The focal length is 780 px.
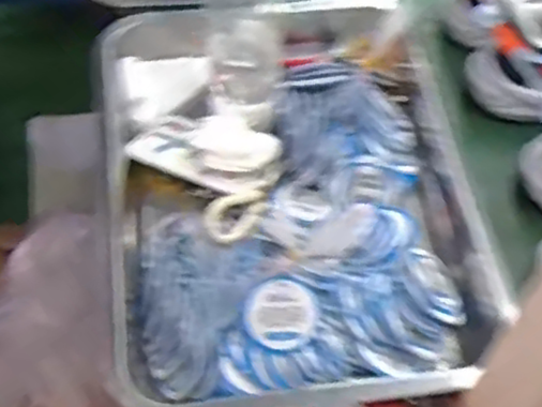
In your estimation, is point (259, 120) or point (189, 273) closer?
point (189, 273)

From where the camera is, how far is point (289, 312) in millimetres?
500

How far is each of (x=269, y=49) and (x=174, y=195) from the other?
0.438ft

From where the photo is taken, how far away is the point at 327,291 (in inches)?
20.50

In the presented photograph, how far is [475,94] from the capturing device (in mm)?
686

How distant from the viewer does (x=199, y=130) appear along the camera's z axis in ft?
1.999

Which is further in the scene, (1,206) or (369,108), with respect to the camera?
(1,206)

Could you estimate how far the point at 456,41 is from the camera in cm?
75.4

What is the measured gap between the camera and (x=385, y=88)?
0.637m

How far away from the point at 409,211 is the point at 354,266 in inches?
3.58

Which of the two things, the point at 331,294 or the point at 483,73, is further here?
the point at 483,73

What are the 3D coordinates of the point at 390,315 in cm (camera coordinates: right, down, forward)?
(8.0, 7.5, 51.8)

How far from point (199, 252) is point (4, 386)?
0.537 m

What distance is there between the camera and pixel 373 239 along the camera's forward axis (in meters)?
0.553

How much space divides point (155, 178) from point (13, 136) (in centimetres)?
97.2

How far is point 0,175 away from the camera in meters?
1.358

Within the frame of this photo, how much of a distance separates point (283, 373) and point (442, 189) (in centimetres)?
21.2

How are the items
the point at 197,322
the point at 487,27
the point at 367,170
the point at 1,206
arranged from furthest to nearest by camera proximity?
the point at 1,206 > the point at 487,27 > the point at 367,170 > the point at 197,322

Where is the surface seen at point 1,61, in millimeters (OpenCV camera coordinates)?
(-582, -306, 1719)

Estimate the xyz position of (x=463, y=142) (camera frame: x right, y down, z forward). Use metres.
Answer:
(0.178, -0.056, 0.722)

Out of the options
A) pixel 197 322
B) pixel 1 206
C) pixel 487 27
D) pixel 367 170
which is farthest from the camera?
pixel 1 206

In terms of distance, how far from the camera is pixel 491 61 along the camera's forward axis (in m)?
0.670

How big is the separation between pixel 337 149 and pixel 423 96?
111mm
